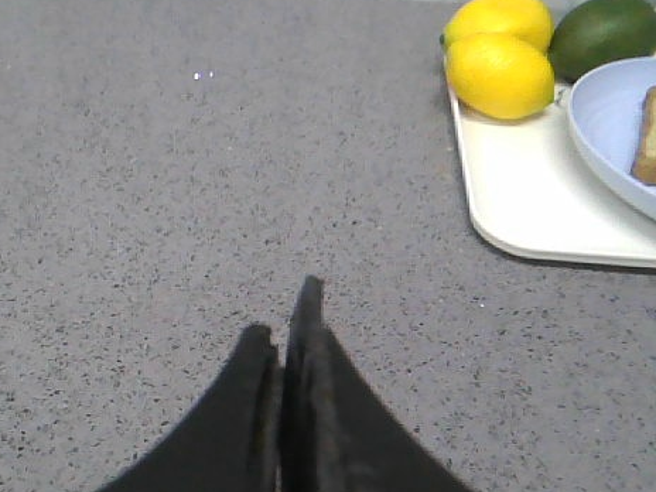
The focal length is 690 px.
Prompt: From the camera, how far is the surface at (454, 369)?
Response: 34.2 centimeters

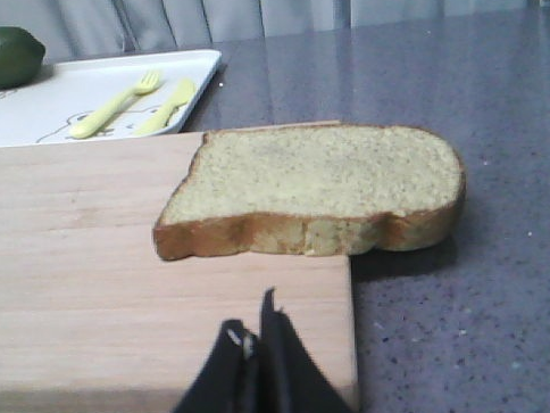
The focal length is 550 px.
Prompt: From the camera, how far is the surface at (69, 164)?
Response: 37.4 centimeters

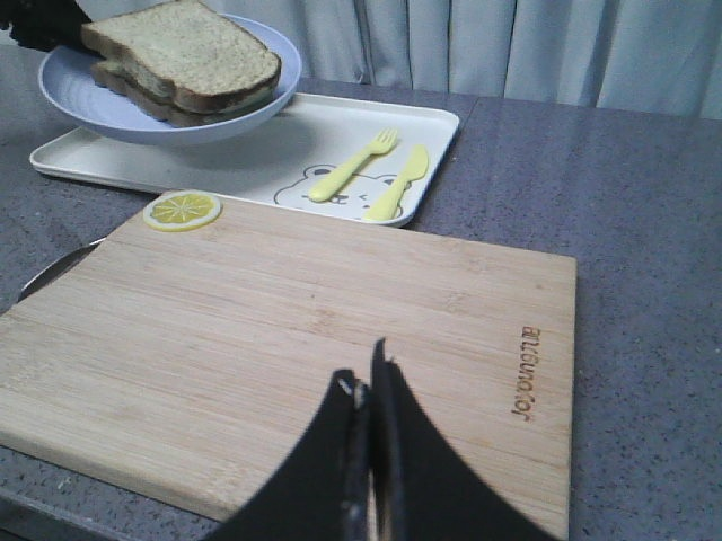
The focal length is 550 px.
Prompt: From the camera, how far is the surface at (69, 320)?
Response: 33.1 centimeters

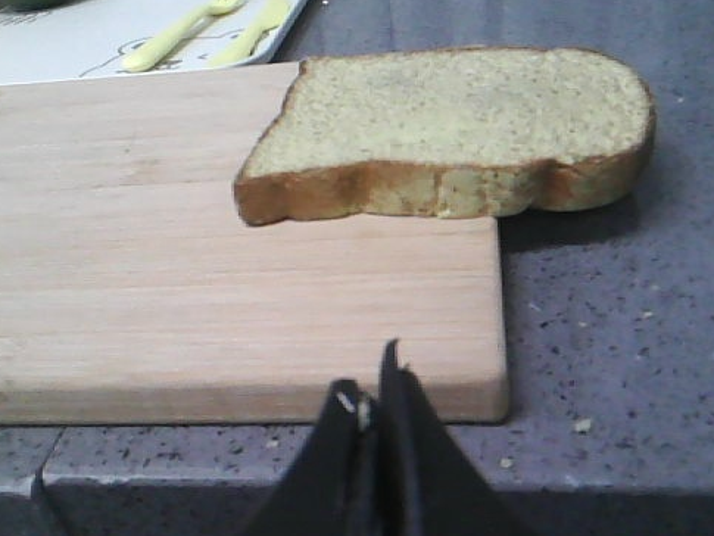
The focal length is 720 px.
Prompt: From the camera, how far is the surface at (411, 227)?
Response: 23.8 centimeters

